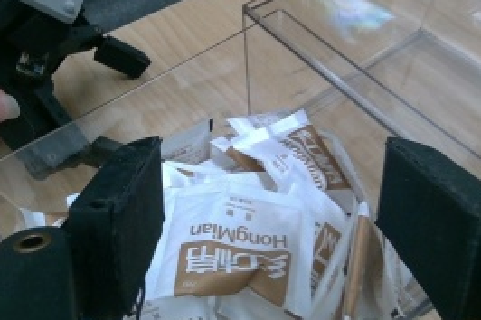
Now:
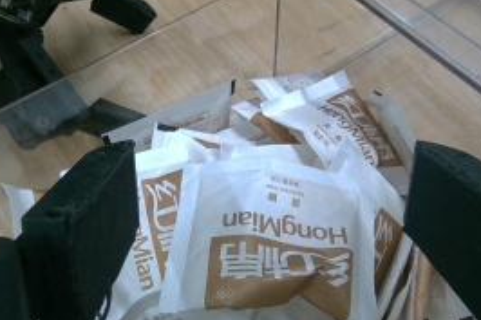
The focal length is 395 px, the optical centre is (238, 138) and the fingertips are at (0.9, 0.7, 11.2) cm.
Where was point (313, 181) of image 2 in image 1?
[265, 200]
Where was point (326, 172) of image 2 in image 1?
[276, 193]
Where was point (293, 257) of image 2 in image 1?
[243, 257]
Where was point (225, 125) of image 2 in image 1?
[206, 157]
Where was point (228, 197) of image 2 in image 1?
[196, 213]
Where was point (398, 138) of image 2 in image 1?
[344, 165]
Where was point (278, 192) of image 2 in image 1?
[235, 208]
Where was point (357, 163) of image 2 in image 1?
[303, 186]
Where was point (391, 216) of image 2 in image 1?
[331, 228]
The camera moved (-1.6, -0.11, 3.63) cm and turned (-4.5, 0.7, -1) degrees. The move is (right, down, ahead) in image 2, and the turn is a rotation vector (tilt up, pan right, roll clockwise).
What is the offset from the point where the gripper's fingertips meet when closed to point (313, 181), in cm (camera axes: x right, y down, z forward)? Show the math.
In image 1: (265, 200)
Lens distortion: small
With the camera's turn undone = (265, 200) rotated by (4.5, -0.7, 1) degrees = (259, 169)
Shift in x = 259 - 313 = -54 px
Pixels from centre = 259 - 238 = 21 px
Depth = (focal length * move right - pixels from centre * move ahead) / shift = (395 * (-1.6) - 21 * 3.63) / (-54) = (-632 - 76.23) / (-54) = -708.23 / (-54) = 13.1 cm
Right of the camera = (x - centre x) * depth / focal length = (313 - 238) * 13.1 / 395 = 2.5 cm
Down from the camera = (y - centre y) * depth / focal length = (181 - 138) * 13.1 / 395 = 1.4 cm
Offset = (right, down, depth) - fingertips = (2.5, 1.4, 13.1) - (0.9, 0.7, 11.2) = (1.6, 0.7, 1.9) cm
If I closed now, would that point be between the fingertips? no
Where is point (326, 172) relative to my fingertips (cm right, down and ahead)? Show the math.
In image 1: (276, 193)
Lens distortion: small
With the camera's turn undone = (276, 193) rotated by (4.5, -0.7, 1) degrees = (270, 162)
Shift in x = 270 - 326 = -56 px
Pixels from centre = 270 - 238 = 32 px
Depth = (focal length * move right - pixels from centre * move ahead) / shift = (395 * (-1.6) - 32 * 3.63) / (-56) = (-632 - 116.16) / (-56) = -748.16 / (-56) = 13.4 cm
Right of the camera = (x - centre x) * depth / focal length = (326 - 238) * 13.4 / 395 = 3.0 cm
Down from the camera = (y - centre y) * depth / focal length = (172 - 138) * 13.4 / 395 = 1.2 cm
Offset = (right, down, depth) - fingertips = (3.0, 1.2, 13.4) - (0.9, 0.7, 11.2) = (2.1, 0.5, 2.2) cm
If I closed now, would that point be between the fingertips? no
